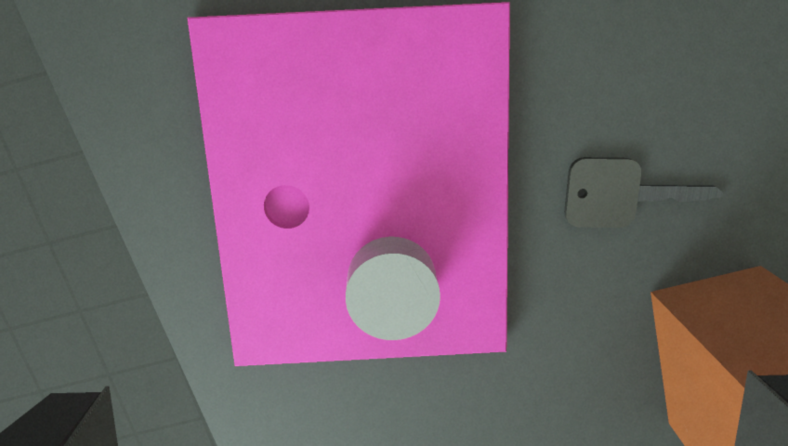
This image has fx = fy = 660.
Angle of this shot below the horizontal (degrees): 72 deg
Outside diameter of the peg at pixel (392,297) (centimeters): 3.5 cm
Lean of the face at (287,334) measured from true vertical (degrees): 90 deg
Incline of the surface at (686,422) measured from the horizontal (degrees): 90 deg
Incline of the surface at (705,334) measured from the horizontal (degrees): 90 deg
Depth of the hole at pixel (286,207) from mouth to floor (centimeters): 0.4 cm
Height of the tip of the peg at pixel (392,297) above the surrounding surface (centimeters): 1.9 cm
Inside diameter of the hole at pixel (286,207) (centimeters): 1.7 cm
